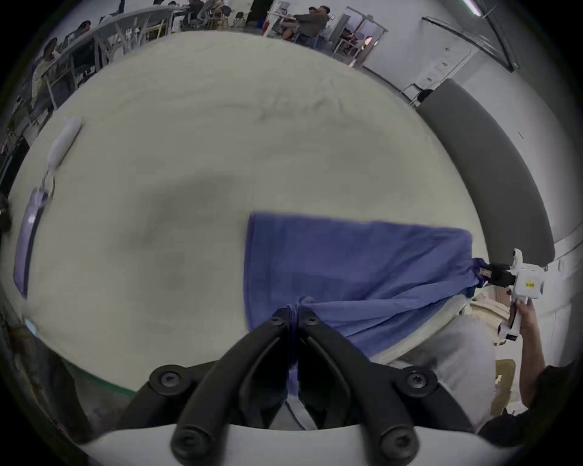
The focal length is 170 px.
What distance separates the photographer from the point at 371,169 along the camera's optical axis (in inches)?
10.93

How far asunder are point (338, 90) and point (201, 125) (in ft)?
1.460

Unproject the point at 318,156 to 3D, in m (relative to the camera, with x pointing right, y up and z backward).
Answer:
(0.040, 0.115, -0.238)

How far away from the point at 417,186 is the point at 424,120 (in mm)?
1273

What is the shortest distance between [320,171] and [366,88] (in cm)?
72.3

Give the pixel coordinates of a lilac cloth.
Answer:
(30, 240)

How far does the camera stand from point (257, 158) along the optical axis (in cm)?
19.9

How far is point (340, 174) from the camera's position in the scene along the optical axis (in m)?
0.240

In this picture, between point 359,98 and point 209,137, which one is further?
point 359,98

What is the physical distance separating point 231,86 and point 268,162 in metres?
0.218

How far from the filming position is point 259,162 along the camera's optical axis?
0.647ft

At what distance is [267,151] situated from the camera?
0.208 m

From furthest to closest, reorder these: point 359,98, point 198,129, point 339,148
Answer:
point 359,98, point 339,148, point 198,129

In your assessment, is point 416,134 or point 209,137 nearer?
point 209,137

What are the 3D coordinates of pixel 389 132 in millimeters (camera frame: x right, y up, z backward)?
(289, 298, -401)

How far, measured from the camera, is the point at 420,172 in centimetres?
38.2

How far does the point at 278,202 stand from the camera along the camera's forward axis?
0.188 m

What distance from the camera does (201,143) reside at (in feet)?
0.587
